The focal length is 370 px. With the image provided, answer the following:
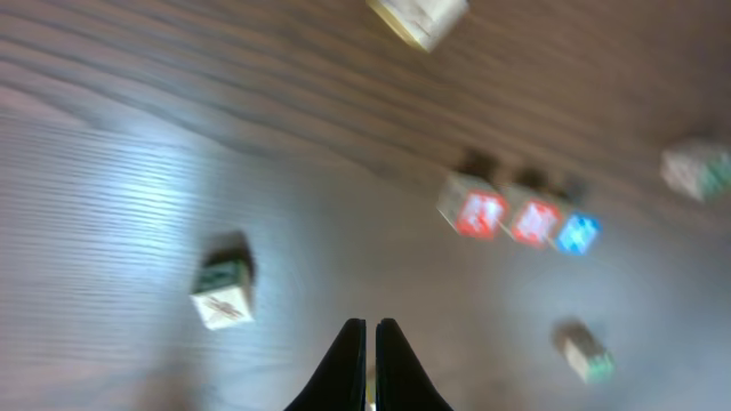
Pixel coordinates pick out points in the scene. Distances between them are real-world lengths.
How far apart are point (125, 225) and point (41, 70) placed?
9.2 centimetres

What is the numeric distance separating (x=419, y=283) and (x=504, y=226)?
0.273ft

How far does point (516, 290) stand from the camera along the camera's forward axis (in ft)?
1.12

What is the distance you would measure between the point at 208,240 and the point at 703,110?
0.39m

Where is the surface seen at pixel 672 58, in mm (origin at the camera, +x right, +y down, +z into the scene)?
(217, -105, 262)

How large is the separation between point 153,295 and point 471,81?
0.26 metres

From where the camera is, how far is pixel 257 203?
0.24 metres

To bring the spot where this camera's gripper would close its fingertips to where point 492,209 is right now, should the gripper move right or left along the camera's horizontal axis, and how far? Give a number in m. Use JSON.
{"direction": "right", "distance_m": 0.084}

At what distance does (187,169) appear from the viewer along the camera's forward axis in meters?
0.22

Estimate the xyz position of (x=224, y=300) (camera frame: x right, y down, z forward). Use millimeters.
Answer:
(-91, 60, 233)

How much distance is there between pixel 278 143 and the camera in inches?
8.84

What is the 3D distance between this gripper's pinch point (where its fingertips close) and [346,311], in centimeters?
21.5

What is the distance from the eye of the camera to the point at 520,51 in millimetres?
233

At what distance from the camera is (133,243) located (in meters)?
0.23

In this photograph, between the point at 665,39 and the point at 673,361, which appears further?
the point at 673,361

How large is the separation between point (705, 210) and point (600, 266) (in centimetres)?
11.3

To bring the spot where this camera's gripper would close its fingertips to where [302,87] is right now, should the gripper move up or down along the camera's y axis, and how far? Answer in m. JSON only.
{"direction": "up", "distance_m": 0.102}

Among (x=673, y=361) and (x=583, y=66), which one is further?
(x=673, y=361)

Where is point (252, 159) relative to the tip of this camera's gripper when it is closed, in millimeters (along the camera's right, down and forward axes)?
(-69, -62, 130)

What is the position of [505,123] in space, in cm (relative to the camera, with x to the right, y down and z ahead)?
(9.4, -5.7, 25.5)

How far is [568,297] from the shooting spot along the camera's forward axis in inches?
14.35

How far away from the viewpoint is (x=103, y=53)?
0.18m

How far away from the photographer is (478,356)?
1.234 ft

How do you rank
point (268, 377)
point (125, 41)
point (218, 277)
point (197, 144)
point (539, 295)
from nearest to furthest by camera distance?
point (125, 41) < point (197, 144) < point (218, 277) < point (268, 377) < point (539, 295)

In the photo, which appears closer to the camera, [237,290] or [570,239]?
[237,290]

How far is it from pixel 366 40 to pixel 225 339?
240 mm

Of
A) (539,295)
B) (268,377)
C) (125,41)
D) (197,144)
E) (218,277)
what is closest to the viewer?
(125,41)
